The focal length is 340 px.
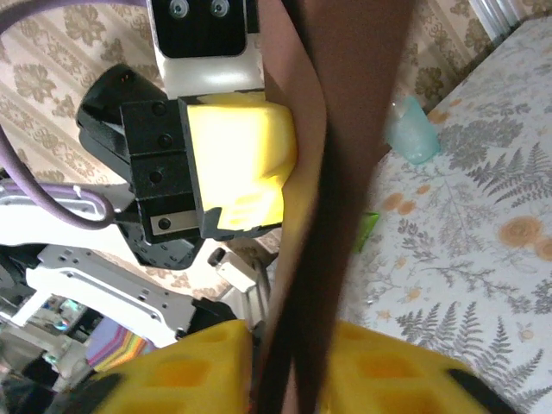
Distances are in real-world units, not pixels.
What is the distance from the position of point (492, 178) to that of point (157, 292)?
1.503ft

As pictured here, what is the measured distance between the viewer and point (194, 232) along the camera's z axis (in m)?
0.169

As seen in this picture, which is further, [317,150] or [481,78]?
[481,78]

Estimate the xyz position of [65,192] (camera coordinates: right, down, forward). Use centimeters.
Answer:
(-20.3, -1.3, 31.7)

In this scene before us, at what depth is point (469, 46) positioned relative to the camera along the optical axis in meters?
0.719

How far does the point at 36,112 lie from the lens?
0.632 meters

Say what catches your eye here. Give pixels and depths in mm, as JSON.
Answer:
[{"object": "cup", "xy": [410, 129], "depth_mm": 537}, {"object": "paper", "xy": [345, 129], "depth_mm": 64}]

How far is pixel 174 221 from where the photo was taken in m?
0.165

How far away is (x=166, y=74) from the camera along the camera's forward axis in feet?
0.501

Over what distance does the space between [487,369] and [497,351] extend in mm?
18

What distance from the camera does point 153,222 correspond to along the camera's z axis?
6.32 inches

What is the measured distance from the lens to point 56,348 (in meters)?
1.176

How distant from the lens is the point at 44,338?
1172 millimetres

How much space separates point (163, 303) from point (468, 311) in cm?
34.9

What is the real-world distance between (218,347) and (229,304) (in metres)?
0.692

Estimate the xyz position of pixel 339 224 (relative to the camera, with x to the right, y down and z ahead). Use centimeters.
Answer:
(1.2, 0.3, 6.4)

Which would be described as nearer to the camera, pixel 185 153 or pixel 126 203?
pixel 185 153

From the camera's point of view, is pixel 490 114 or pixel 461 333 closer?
pixel 461 333
